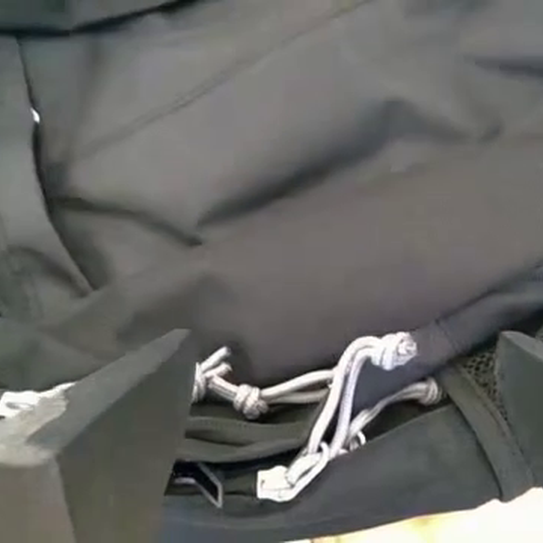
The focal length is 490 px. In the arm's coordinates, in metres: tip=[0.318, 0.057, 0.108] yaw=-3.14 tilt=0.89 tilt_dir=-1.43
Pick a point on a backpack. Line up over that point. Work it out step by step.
Backpack: pixel (207, 216)
Spot straight below the gripper: (366, 408)
Offset right in the picture ≈ -0.061 m
Offset up in the picture ≈ 0.083 m
Picture right, in the arm's axes = (cos(yaw), sin(yaw)) = (cos(-3.14), sin(-3.14)) = (-1.000, -0.002)
Picture up, in the arm's axes = (-sin(yaw), cos(yaw)) = (0.002, -1.000)
Move = offset right · picture right + offset up · picture up = -0.061 · (-1.000, -0.002) + 0.083 · (0.002, -1.000) = (0.061, -0.083) m
Target = tip + move = (0.318, 0.057) + (0.061, -0.083) = (0.379, -0.026) m
Distance to move = √(0.061² + (-0.083)²) = 0.103 m
Already lined up (within 0.02 m)? 0.103 ≥ 0.02, so no
